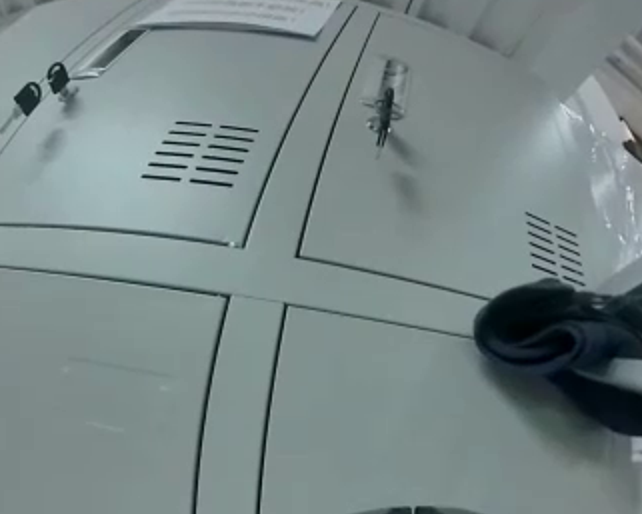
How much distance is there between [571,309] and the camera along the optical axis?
11.7 centimetres

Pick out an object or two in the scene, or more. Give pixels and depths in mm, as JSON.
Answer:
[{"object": "cloth", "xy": [565, 327], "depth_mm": 114}]

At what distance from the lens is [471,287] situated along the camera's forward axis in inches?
7.45

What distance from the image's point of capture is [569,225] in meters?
0.240

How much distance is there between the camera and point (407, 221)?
210 mm

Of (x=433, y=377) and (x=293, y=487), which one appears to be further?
(x=433, y=377)

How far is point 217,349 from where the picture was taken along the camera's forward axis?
15.7cm

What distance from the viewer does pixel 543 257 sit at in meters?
0.214

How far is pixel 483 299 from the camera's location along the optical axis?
18.5 cm

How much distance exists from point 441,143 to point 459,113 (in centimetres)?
6.6

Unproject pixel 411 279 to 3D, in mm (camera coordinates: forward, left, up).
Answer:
(187, -56, -12)

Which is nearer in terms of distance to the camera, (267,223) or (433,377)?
(433,377)

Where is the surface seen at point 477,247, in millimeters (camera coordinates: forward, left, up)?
(207, -113, 12)

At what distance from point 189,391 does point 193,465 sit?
0.121ft

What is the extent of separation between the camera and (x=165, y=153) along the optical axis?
22.3cm

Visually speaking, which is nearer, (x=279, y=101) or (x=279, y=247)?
(x=279, y=247)

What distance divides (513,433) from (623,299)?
0.360 ft

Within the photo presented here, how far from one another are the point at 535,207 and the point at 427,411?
219 millimetres
